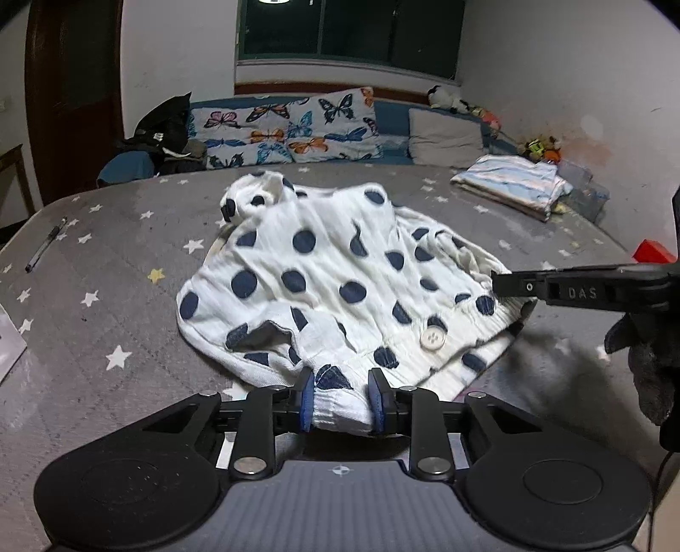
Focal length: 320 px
Q: The spot at pixel (415, 291) and the white button: which is further from the camera?
A: spot at pixel (415, 291)
Q: Depth of the spot at pixel (324, 83) from the viewer, in cm?
A: 208.1
Q: Could you estimate how far the spot at pixel (133, 124) is from the camera, in cm?
A: 154.1
Q: Order the grey star-print table cover @ (106, 306) and the spot at pixel (212, 162) by distance to the camera: which is closest?
A: grey star-print table cover @ (106, 306)
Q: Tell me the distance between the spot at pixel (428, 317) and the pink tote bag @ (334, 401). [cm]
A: Pink tote bag not found
Q: Is there a folded striped cloth in this image? (yes/no)
A: Yes
